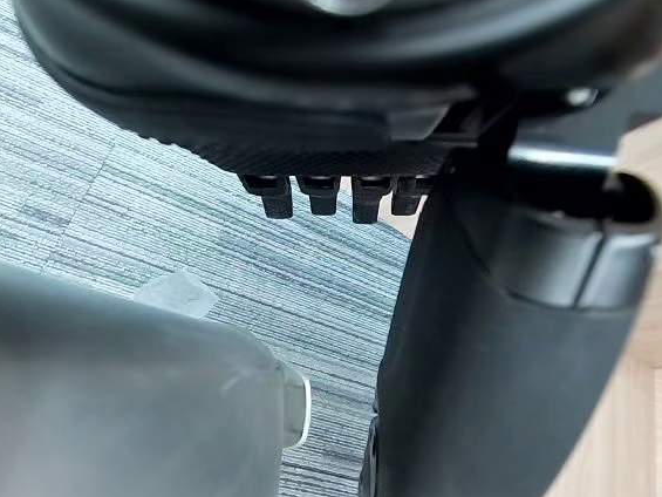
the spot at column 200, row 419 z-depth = 98 millimetres
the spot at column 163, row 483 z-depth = 84 millimetres
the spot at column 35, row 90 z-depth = 447 millimetres
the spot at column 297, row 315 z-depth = 478 millimetres
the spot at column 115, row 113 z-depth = 53 millimetres
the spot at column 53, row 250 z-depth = 401 millimetres
